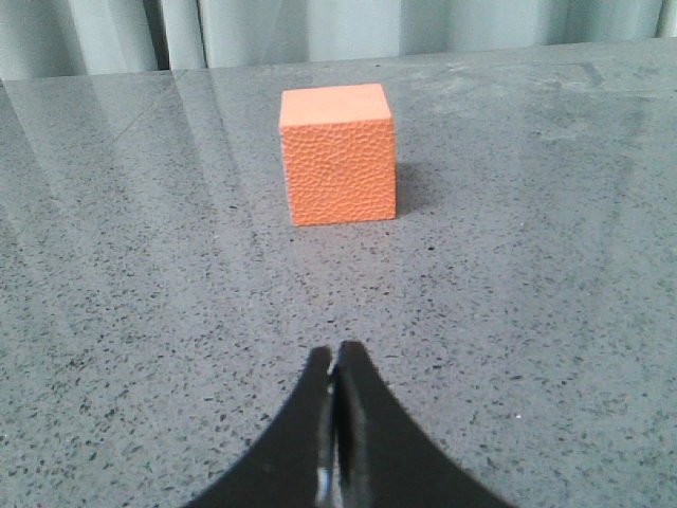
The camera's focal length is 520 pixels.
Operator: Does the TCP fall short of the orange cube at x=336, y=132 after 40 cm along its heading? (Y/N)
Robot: N
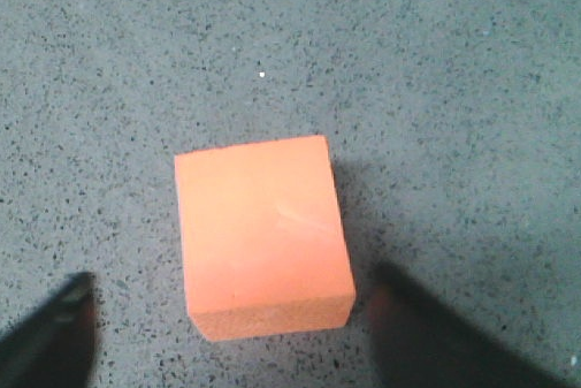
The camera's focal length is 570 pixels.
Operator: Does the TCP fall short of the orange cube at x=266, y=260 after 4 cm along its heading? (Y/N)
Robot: Y
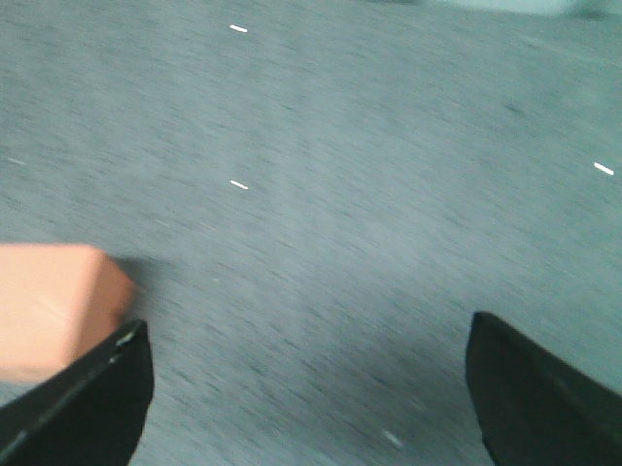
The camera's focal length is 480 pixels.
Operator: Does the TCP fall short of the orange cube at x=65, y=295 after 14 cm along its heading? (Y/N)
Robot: N
